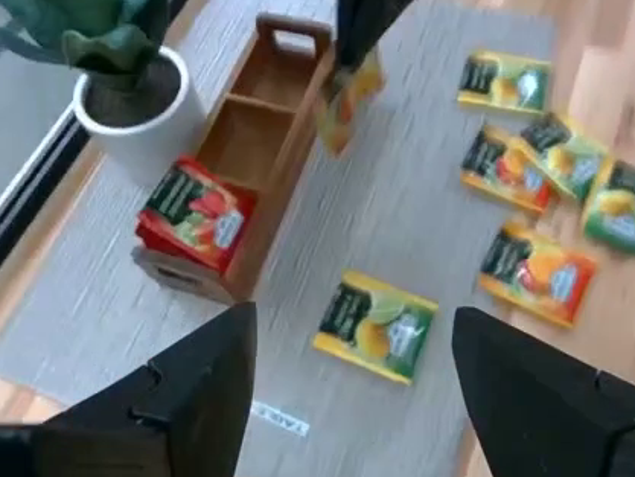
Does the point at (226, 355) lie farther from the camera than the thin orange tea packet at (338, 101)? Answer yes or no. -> No
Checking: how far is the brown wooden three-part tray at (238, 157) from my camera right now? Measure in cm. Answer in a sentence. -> The range from the camera to the brown wooden three-part tray at (238, 157) is 43.6 centimetres.
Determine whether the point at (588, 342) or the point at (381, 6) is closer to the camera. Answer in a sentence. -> Weighing the point at (588, 342) against the point at (381, 6) for camera distance, the nearer is the point at (381, 6).
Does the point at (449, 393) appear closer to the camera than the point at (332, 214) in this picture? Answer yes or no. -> Yes
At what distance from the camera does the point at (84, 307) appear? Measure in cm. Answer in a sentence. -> From the lens, the point at (84, 307) is about 40.0 centimetres away.
